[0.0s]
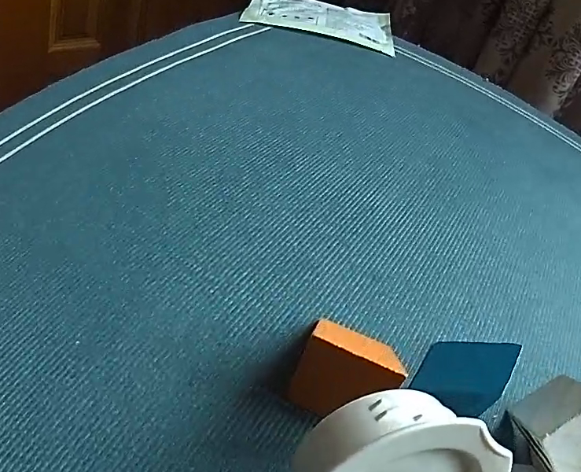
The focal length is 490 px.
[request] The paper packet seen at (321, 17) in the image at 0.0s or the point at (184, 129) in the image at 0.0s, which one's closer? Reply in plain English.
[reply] The point at (184, 129) in the image at 0.0s, it seems.
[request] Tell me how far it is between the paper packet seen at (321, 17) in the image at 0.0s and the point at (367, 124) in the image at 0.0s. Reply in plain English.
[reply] They're about 19.4 cm apart.
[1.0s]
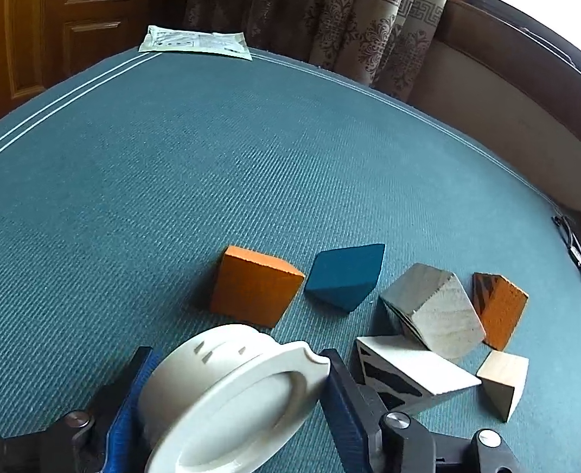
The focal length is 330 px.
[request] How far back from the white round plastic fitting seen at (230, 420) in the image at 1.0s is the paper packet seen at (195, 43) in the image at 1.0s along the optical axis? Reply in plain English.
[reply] Something like 29.3 cm.
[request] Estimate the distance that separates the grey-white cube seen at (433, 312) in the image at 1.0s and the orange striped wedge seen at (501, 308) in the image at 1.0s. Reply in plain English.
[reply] About 8.1 cm apart.
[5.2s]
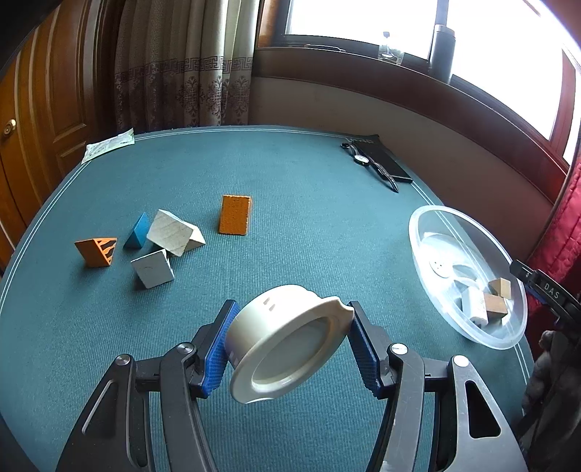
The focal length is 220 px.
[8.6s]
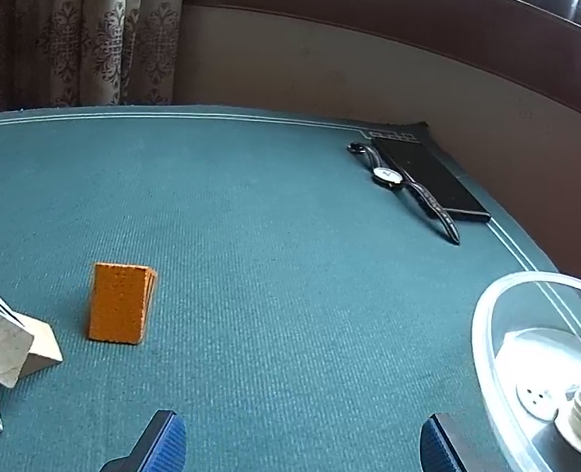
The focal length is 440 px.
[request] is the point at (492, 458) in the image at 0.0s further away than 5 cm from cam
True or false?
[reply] True.
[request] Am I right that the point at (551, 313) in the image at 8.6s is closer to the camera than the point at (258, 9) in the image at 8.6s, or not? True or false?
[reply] True.
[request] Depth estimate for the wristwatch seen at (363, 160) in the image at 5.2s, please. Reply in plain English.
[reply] About 40.0 cm from the camera.
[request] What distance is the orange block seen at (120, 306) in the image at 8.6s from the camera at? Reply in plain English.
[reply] 21.5 cm, roughly.
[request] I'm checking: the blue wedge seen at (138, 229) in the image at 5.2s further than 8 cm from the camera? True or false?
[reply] True.
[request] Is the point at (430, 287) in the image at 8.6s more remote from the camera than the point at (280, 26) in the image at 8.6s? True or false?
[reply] False.
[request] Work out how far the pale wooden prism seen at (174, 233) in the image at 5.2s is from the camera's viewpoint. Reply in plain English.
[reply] It's 18.4 cm away.
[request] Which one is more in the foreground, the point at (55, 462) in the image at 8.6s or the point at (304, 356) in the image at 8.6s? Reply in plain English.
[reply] It looks like the point at (55, 462) in the image at 8.6s is nearer.
